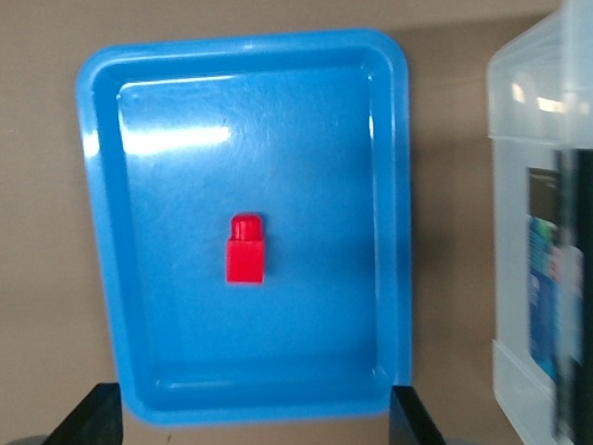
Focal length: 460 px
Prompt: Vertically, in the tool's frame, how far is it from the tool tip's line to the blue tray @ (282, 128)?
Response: up by 13.7 centimetres

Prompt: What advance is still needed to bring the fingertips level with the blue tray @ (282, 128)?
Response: around 24.4 centimetres

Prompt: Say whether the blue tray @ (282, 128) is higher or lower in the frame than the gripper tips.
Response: higher

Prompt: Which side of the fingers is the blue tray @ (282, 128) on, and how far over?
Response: right by 0.8 centimetres

